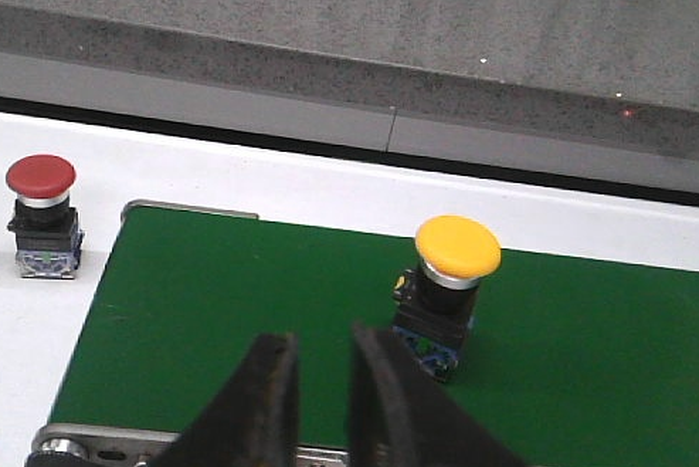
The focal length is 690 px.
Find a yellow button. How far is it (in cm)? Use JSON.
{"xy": [457, 246], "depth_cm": 31.3}
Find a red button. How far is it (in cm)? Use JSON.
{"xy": [38, 176], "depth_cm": 41.1}
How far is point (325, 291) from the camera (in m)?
0.379
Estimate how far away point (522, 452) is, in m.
0.318
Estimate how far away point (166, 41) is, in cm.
54.2
